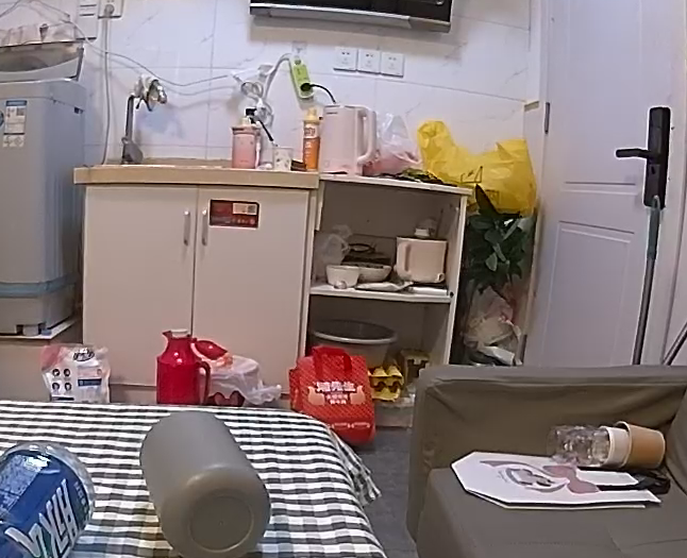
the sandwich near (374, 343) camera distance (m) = Not in the image
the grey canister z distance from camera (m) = 0.37
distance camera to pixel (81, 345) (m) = 2.01
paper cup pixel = (635, 443)
